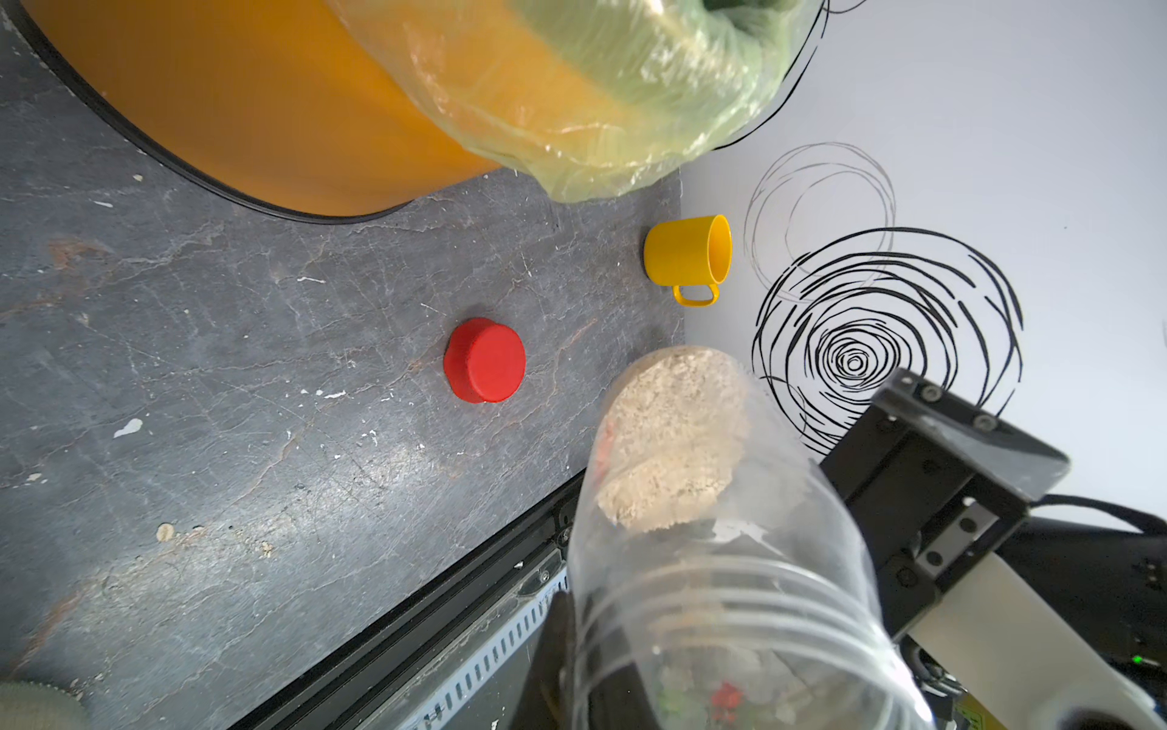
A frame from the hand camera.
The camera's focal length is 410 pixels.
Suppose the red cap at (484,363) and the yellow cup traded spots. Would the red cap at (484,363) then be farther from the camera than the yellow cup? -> yes
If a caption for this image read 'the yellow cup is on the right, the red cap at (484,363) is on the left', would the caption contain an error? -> no
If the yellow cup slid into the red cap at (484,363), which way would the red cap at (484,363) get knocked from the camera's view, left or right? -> left
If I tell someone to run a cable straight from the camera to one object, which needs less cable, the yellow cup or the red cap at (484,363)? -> the red cap
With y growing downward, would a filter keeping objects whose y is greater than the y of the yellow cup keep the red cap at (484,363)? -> yes
